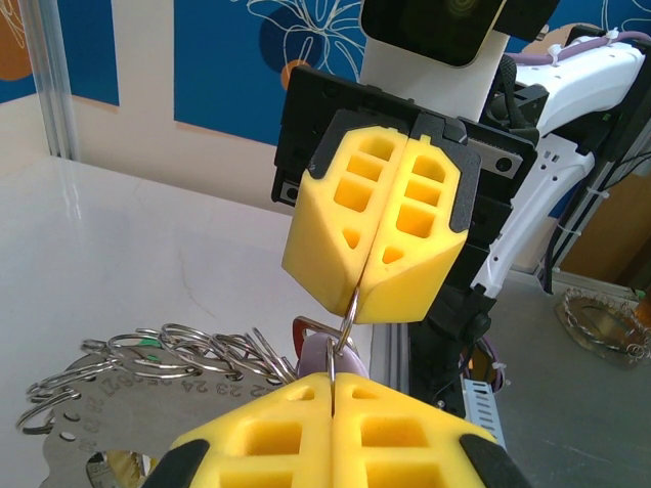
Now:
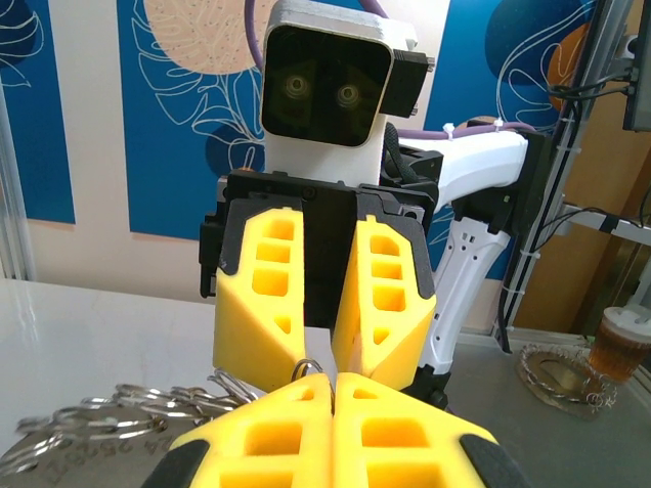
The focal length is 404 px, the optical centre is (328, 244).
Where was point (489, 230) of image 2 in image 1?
[578, 150]
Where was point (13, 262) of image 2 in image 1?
[58, 139]
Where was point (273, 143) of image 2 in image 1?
moved
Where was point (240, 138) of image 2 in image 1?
[298, 25]
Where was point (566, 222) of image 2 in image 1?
[649, 161]
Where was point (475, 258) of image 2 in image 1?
[555, 179]
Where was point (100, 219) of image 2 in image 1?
[145, 103]
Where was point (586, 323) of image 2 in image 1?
[635, 277]
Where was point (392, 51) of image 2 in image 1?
out of view
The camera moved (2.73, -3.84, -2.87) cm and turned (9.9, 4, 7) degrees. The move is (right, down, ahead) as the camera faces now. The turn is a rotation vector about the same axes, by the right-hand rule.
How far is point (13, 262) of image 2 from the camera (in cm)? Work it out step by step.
Match in image 1: (58, 139)
Lens distortion: small
Corrected for the turn = (58, 139) rotated by (-9.9, -4, -7) degrees = (15, 243)
Shift in y = 243 − 262 = -19 px
Pixels from centre = 243 − 244 = -1 px
Depth = (focal length × move down − pixels from centre × move ahead) / shift = (404 × (-3.84) − (-1) × (-2.87)) / (-19) = (-1551.36 − 2.87) / (-19) = -1554.23 / (-19) = 81.8 cm
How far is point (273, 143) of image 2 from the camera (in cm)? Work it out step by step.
Match in image 1: it moved, so can't triangulate
Depth by eye ≈ 16.3 cm
